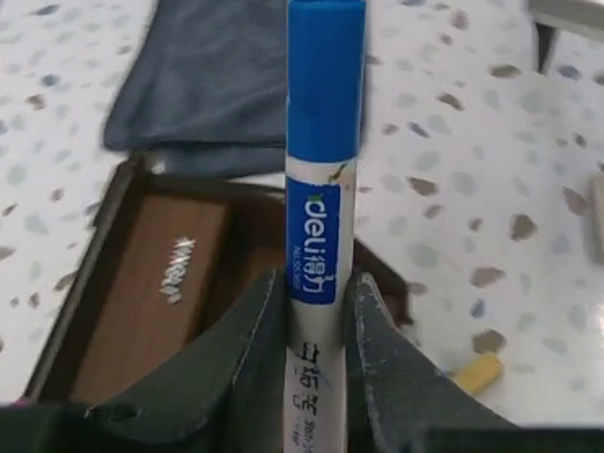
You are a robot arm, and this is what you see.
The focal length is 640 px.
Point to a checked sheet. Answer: Not in view
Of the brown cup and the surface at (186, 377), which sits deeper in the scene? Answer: Can't see any brown cup
